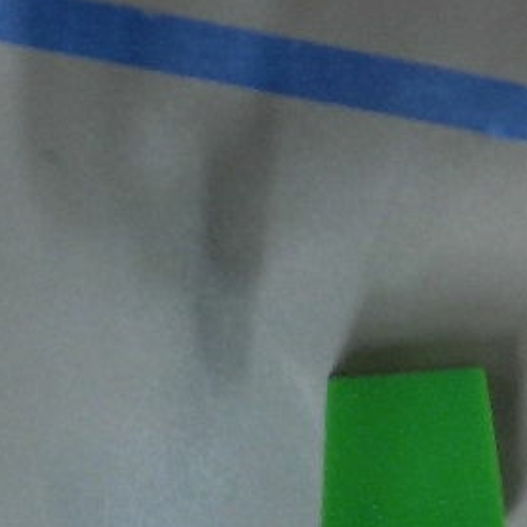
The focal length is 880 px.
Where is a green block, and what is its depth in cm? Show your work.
Pixel: (415, 526)
Edge pixels: (324, 499), (501, 494)
Apparent size = √((501 - 324)² + (499 - 494)²) = 177 px
Physical size ≈ 3.0 cm
Distance = focal length · physical size / apparent size = 880 · 3.0 / 177 = 14.9 cm
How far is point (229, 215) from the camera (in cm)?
14.7
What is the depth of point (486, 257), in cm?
15.3
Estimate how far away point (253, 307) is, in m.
0.161
